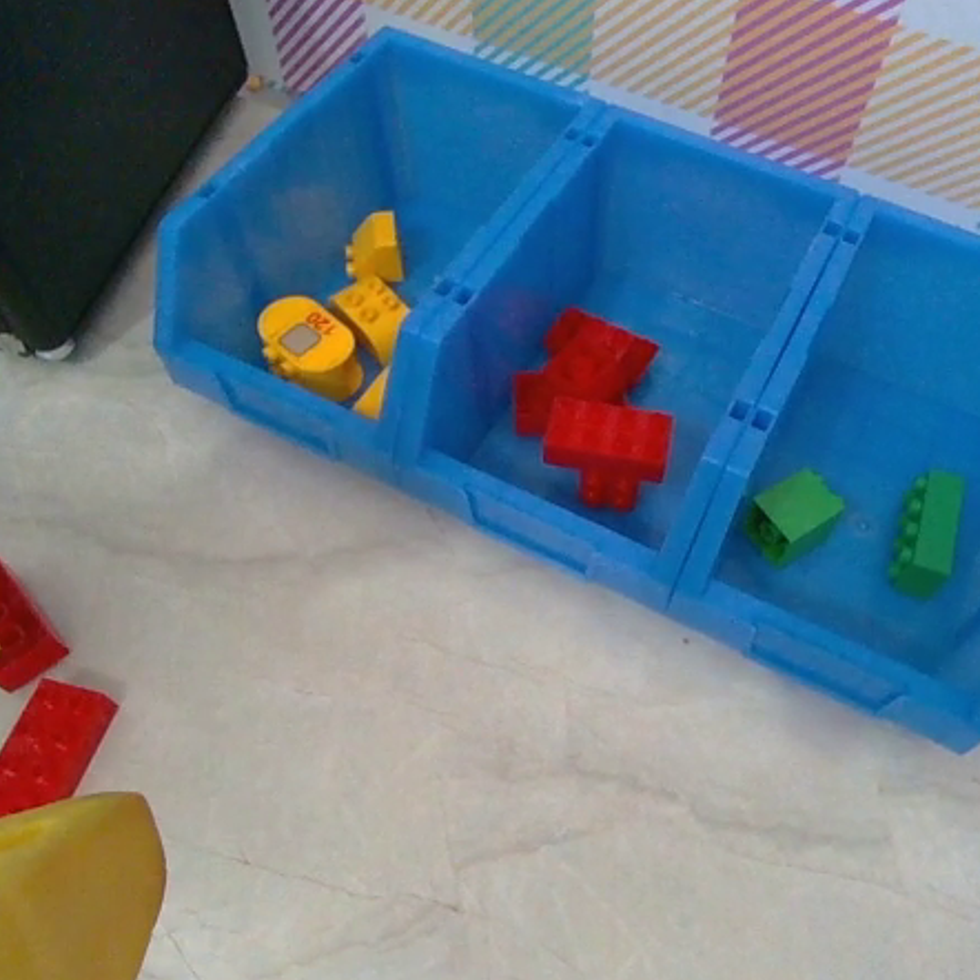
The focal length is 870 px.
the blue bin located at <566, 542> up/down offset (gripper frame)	13.0 centimeters down
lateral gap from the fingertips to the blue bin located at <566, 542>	0.8 centimeters left
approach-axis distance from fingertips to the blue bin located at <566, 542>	30.8 centimeters
